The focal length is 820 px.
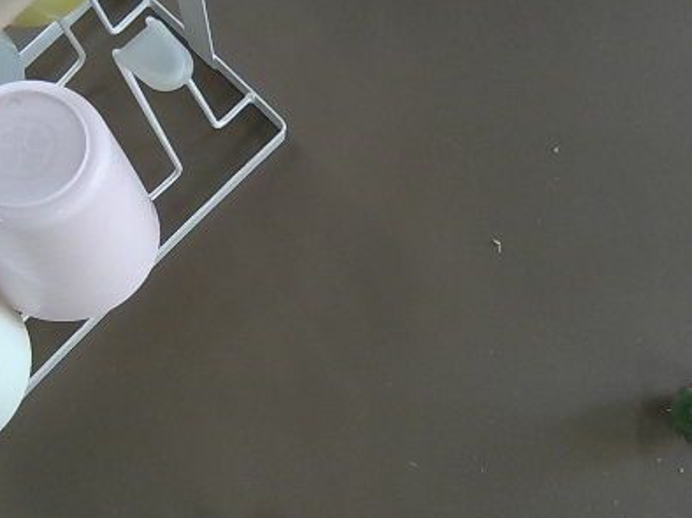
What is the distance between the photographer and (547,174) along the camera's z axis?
0.453 m

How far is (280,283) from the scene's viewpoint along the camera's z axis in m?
0.429

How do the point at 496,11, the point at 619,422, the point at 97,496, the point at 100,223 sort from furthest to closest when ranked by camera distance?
1. the point at 496,11
2. the point at 619,422
3. the point at 97,496
4. the point at 100,223

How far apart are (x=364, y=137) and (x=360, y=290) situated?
8.4cm

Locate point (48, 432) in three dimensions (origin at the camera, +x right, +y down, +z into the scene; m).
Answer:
(-0.150, 0.088, 0.405)

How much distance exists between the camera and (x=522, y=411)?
43.1 centimetres

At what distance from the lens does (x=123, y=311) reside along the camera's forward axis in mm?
418

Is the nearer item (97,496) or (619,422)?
(97,496)

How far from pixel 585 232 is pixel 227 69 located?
21.2 cm

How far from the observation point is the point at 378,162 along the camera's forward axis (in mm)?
445

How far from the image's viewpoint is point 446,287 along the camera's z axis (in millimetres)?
438

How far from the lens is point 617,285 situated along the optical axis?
447mm

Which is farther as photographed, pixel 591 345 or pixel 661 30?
pixel 661 30

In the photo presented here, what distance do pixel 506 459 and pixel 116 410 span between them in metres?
0.201

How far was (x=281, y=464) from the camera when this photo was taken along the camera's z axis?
0.414 metres

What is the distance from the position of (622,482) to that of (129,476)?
0.826 ft

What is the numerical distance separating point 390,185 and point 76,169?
210mm

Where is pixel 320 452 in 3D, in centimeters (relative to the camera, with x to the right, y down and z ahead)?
(-1.3, 9.8, 41.7)

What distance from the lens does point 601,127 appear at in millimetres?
461

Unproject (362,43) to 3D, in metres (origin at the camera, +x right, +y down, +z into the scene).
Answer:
(0.009, -0.120, 0.455)

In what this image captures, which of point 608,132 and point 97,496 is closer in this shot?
point 97,496

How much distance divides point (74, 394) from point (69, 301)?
0.113 metres

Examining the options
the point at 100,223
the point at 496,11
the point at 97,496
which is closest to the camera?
the point at 100,223
